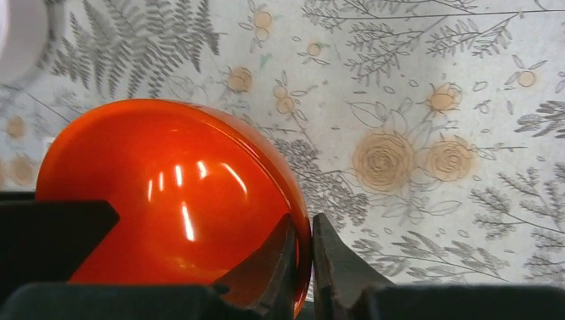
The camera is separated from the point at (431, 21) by 22.4 cm.
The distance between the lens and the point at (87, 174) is 15.3 cm.
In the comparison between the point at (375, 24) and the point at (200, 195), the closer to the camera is the point at (200, 195).
